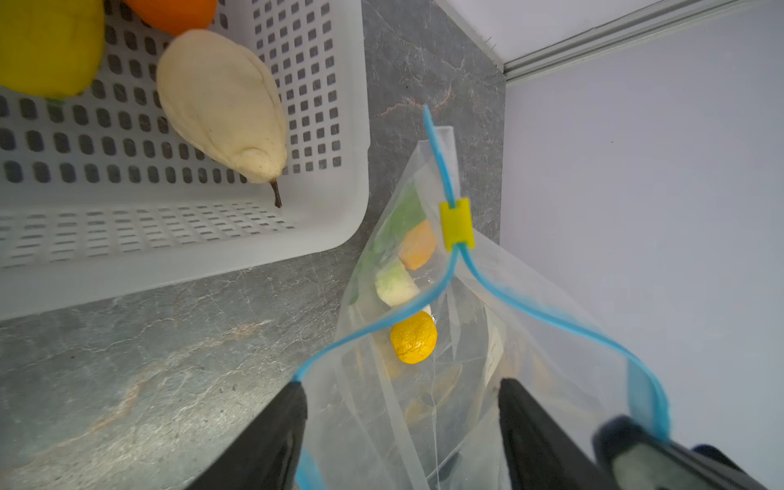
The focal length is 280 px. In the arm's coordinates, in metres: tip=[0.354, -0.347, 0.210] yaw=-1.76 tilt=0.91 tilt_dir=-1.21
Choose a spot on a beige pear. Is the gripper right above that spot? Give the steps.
Beige pear: at (221, 101)
Spot straight below the gripper: (216, 303)
Offset right in the image ≈ -0.015 m
Offset up in the image ≈ 0.123 m
Image right, in the arm's axes = (cos(yaw), sin(yaw)) = (cos(-1.76), sin(-1.76)) = (-0.188, -0.982)
Image up, in the arm's axes = (-sin(yaw), cos(yaw)) = (0.982, -0.188)
Move = offset right · image right + offset up · image up = -0.015 · (-0.188, -0.982) + 0.123 · (0.982, -0.188) = (0.124, -0.008) m
New position = tip + move = (0.354, -0.347) + (0.124, -0.008) = (0.478, -0.355) m
Length of the move = √(0.124² + (-0.008)²) = 0.124 m
Lined up (within 0.02 m)? 0.124 ≥ 0.02, so no
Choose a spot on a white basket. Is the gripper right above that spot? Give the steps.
White basket: at (339, 127)
Spot straight below the gripper: (216, 303)
Offset right in the image ≈ 0.050 m
Offset up in the image ≈ 0.122 m
Image right, in the arm's axes = (cos(yaw), sin(yaw)) = (cos(-1.76), sin(-1.76)) = (-0.188, -0.982)
Image up, in the arm's axes = (-sin(yaw), cos(yaw)) = (0.982, -0.188)
Move = offset right · image right + offset up · image up = 0.050 · (-0.188, -0.982) + 0.122 · (0.982, -0.188) = (0.110, -0.072) m
New position = tip + move = (0.354, -0.347) + (0.110, -0.072) = (0.464, -0.419) m
Length of the move = √(0.110² + (-0.072)²) = 0.131 m
Lined up (within 0.02 m)? 0.131 ≥ 0.02, so no
